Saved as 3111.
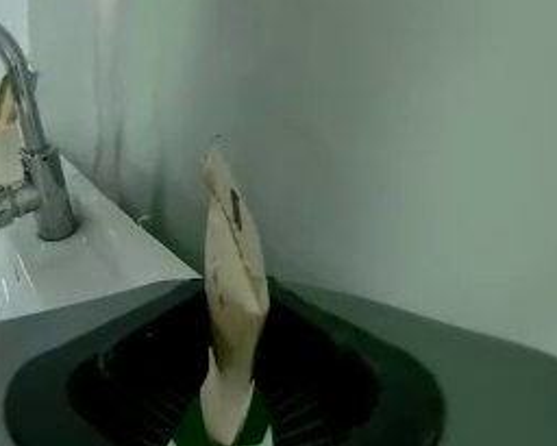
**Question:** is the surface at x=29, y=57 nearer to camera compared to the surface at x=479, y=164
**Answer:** no

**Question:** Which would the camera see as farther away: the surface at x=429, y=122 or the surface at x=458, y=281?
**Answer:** the surface at x=458, y=281

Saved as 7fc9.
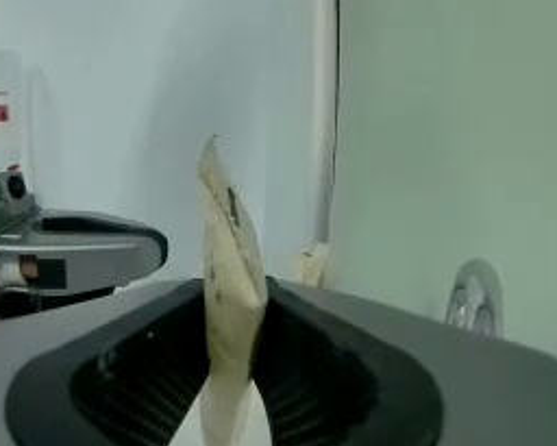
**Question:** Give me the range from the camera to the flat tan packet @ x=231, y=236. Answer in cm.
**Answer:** ~9.2 centimetres

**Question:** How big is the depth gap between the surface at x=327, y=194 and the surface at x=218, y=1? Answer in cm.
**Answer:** ~17.8 centimetres

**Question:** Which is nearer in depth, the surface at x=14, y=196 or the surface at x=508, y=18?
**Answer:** the surface at x=14, y=196

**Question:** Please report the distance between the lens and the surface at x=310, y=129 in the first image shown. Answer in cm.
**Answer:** ~31.4 centimetres

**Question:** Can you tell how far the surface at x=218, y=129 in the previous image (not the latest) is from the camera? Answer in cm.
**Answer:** ~39.4 centimetres

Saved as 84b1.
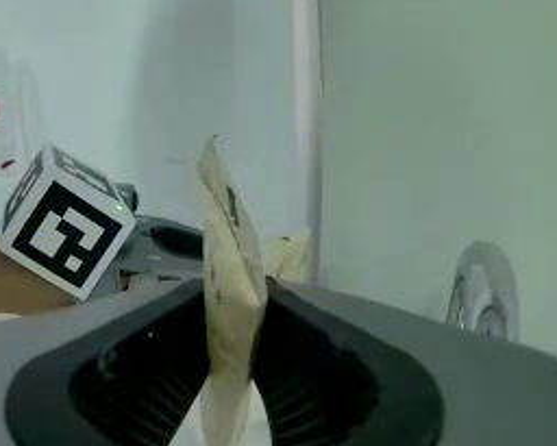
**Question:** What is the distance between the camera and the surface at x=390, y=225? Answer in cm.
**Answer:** ~46.6 centimetres

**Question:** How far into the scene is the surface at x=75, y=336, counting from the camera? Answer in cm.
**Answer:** ~7.1 centimetres

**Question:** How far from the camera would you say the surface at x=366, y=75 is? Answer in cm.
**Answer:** ~40.8 centimetres

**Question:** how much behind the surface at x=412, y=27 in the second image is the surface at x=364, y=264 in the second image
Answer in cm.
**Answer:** ~15.6 centimetres

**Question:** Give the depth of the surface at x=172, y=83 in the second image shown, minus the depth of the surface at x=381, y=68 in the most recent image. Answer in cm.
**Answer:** 9.0 centimetres

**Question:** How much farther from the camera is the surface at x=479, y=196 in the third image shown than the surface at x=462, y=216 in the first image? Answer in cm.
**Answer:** 12.5 centimetres

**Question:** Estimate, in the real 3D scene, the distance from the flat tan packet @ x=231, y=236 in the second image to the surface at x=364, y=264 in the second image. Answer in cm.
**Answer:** ~49.9 centimetres

